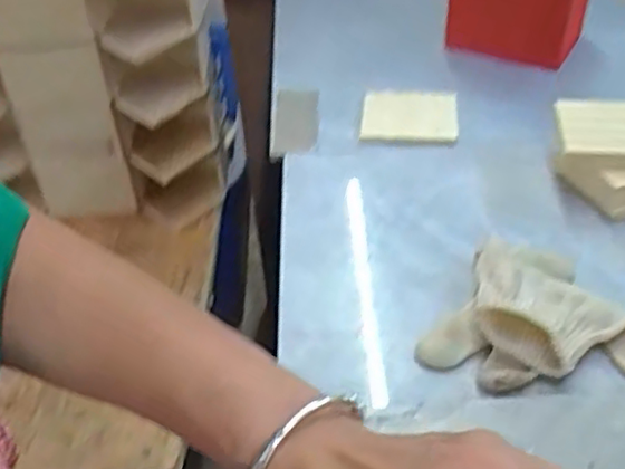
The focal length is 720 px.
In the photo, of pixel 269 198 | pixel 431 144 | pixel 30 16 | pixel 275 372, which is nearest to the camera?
pixel 275 372

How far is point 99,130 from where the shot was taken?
894 mm

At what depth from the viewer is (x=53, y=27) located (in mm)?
811

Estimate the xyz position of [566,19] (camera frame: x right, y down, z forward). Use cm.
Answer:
(25.1, -21.3, 71.8)

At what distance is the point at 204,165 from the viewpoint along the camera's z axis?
0.922 metres

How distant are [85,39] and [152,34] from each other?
0.281ft

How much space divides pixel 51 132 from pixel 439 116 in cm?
50.5

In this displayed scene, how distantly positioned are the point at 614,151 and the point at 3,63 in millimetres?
675

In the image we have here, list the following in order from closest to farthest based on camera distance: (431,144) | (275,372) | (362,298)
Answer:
1. (275,372)
2. (362,298)
3. (431,144)

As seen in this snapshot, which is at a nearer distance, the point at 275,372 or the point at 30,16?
the point at 275,372

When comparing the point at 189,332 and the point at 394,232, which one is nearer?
the point at 189,332

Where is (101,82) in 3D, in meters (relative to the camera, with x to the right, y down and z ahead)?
(-0.253, -0.183, 0.856)

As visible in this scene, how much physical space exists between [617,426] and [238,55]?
0.790 meters

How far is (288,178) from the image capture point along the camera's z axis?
0.600m

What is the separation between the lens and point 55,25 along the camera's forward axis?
31.89 inches

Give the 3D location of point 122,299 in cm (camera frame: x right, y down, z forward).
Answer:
(-8.5, 2.9, 31.9)

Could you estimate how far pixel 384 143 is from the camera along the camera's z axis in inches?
24.57

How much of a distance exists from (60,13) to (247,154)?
45.1cm

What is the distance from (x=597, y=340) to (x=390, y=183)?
8.26 inches

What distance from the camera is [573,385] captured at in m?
0.415

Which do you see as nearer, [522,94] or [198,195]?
[522,94]

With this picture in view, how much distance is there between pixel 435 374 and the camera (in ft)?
1.428

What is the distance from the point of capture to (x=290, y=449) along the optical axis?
10.55 inches
